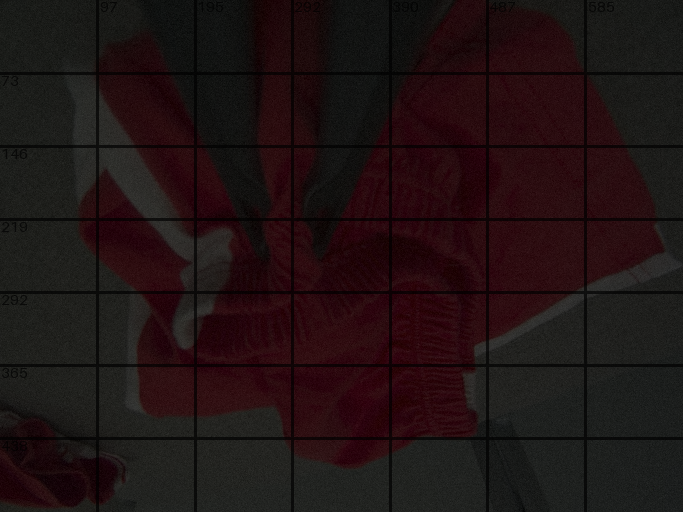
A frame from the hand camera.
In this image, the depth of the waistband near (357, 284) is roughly 9.7 cm.
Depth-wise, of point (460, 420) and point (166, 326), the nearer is point (166, 326).
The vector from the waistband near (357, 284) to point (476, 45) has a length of 7.4 cm.
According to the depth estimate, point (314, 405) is 11.5 cm from the camera.
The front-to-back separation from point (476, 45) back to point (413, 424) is 5.8 cm.
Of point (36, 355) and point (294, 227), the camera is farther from point (36, 355).
